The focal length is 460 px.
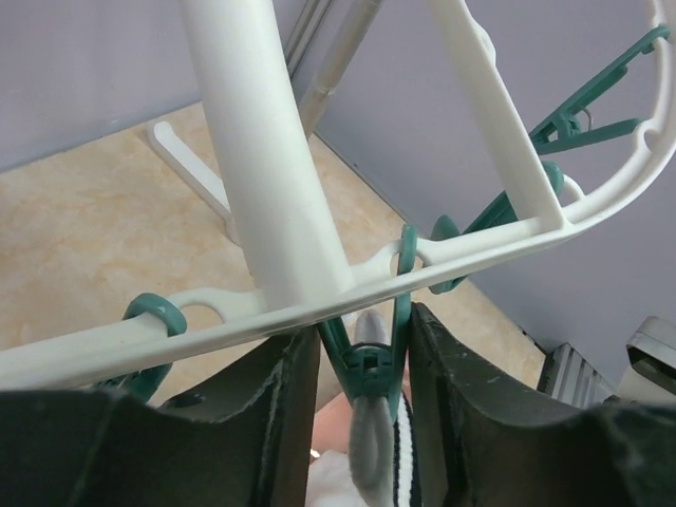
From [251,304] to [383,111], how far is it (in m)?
0.739

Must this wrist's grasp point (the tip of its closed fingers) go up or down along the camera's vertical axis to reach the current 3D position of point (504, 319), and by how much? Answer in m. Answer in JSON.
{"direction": "down", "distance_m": 0.096}

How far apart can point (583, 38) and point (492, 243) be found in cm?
60.1

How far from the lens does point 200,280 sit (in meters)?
0.553

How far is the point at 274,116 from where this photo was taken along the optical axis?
4.74 inches

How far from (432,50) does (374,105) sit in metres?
0.142

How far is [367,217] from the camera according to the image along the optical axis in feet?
2.477

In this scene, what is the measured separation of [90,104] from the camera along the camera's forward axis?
0.555 metres

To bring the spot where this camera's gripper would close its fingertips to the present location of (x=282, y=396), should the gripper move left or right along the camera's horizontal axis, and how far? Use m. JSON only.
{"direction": "left", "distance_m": 0.018}

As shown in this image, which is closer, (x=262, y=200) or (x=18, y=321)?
(x=262, y=200)

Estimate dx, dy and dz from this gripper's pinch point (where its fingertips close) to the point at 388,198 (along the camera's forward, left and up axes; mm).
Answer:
(670, -83, 119)

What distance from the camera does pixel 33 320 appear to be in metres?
0.447

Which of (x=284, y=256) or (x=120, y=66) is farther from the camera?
(x=120, y=66)

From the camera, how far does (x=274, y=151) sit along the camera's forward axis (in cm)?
11.9

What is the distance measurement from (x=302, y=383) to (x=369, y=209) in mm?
685

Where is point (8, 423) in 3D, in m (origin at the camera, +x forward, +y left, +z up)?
(0.034, 0.024, -0.012)

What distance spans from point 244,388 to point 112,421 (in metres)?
0.047

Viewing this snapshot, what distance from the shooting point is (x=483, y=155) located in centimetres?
73.8

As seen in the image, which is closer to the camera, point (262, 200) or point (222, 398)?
point (222, 398)

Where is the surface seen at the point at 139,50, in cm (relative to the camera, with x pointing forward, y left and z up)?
(55.5, 23.6, 24.3)

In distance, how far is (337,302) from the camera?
0.365 feet

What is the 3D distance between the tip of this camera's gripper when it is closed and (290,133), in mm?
61

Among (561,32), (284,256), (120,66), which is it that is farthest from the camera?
(561,32)

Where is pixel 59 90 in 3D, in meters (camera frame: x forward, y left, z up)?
(0.506, 0.301, 0.177)

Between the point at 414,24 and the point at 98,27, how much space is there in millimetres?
437

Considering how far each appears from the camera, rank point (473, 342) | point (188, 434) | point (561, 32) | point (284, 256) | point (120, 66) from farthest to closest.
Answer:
1. point (473, 342)
2. point (561, 32)
3. point (120, 66)
4. point (284, 256)
5. point (188, 434)

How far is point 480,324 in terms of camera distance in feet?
2.445
